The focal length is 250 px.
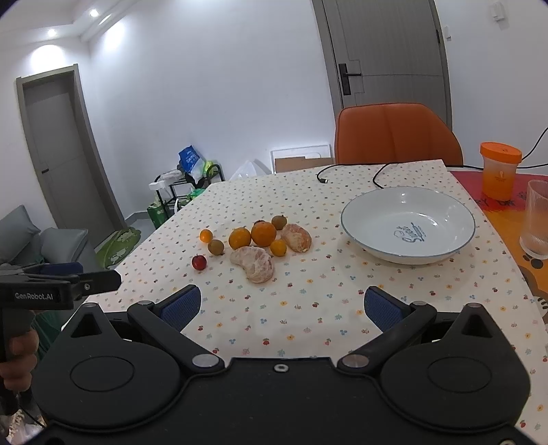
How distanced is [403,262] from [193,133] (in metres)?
2.157

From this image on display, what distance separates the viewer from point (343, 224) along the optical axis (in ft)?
1.170

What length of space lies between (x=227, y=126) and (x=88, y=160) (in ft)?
5.633

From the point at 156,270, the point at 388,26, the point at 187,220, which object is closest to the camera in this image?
the point at 156,270

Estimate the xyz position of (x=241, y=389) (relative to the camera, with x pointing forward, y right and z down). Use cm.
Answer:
(4.7, -0.9, 3.5)

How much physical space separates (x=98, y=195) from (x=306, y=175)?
2.721 metres

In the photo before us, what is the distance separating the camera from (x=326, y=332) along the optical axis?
25.1 centimetres

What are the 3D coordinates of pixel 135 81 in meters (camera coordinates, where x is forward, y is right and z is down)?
(1.863, -1.400, -1.389)

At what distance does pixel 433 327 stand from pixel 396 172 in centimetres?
59.2

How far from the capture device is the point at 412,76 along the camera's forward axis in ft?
4.540

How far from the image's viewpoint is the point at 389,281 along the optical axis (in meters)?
0.294

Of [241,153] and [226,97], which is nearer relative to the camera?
[226,97]

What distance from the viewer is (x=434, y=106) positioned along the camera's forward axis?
4.743 feet

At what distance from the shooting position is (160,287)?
1.216 feet

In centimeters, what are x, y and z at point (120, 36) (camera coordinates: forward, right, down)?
(161.0, -159.1, -188.8)

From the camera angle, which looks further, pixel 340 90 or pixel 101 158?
pixel 101 158

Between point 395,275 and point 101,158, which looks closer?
point 395,275

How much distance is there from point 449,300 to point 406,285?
0.192ft

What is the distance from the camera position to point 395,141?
2.553ft

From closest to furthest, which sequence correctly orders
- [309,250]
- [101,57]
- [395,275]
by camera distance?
1. [395,275]
2. [309,250]
3. [101,57]

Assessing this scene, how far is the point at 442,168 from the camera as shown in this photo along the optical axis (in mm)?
564

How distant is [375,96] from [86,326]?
1902mm

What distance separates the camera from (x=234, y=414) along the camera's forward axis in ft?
0.129
